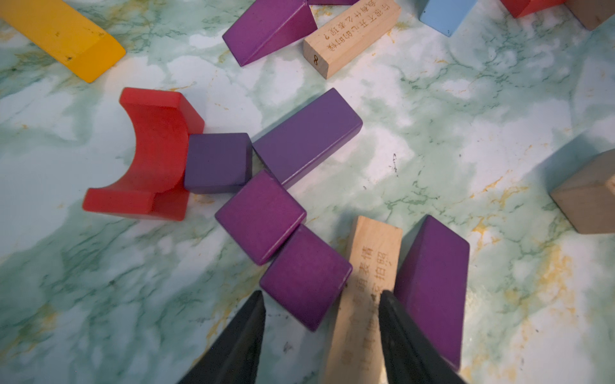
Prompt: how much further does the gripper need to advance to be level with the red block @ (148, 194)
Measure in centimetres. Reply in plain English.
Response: In the gripper's forward direction, the gap from the tips to the red block @ (148, 194) measures 1.9 centimetres.

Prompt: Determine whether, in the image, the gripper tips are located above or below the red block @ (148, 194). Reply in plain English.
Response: The gripper tips appear below the red block @ (148, 194) in the image.

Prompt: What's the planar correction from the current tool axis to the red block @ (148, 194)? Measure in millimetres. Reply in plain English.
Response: The sideways and vertical offset from the gripper's axis to the red block @ (148, 194) is 74 millimetres left and 40 millimetres up.

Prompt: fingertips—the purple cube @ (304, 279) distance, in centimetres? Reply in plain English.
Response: Measured from the fingertips, the purple cube @ (304, 279) is 1.3 centimetres away.

